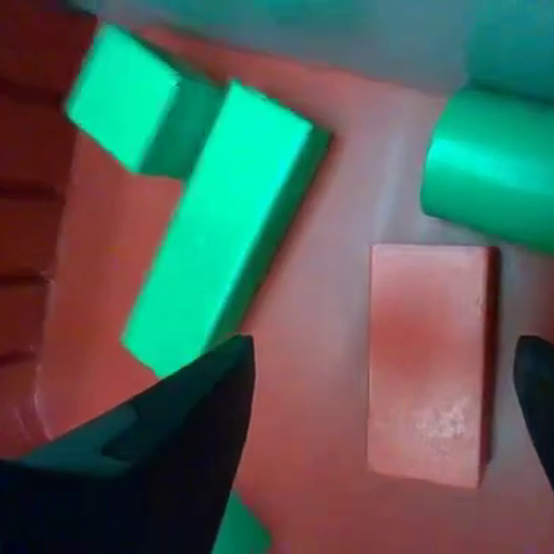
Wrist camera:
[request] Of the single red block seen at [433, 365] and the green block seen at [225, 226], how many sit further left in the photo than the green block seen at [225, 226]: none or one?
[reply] none
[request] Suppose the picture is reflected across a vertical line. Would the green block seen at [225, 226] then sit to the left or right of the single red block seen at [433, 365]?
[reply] right
